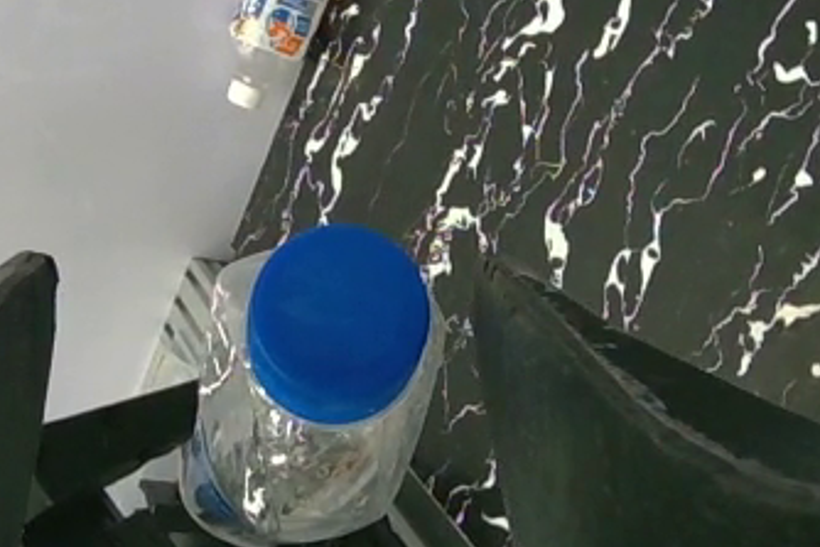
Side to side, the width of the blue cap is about 2.9 cm.
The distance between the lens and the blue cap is 15.4 cm.
